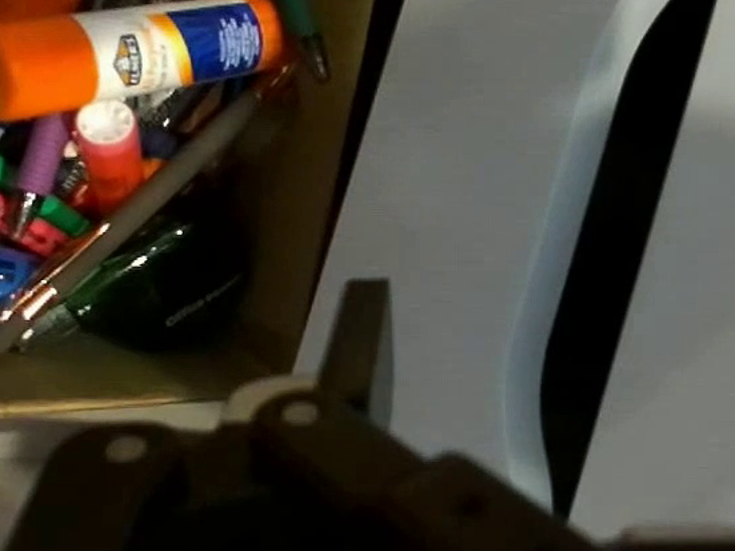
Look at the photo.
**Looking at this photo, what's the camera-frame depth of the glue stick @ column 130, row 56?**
29.5cm

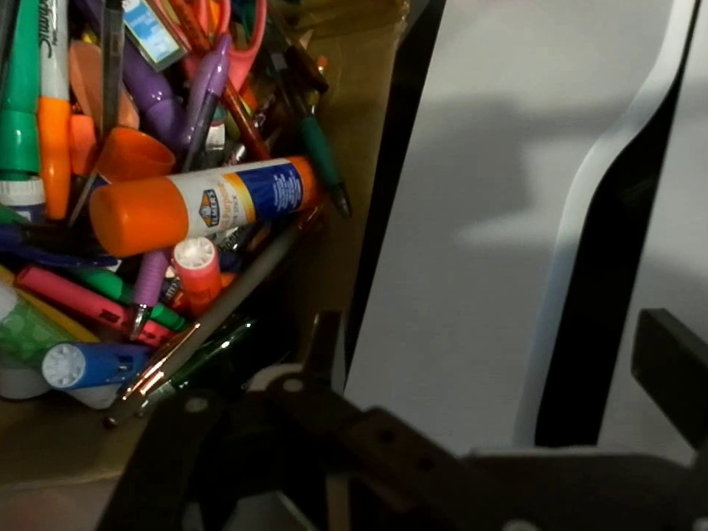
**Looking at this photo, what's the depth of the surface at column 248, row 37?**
27.1cm

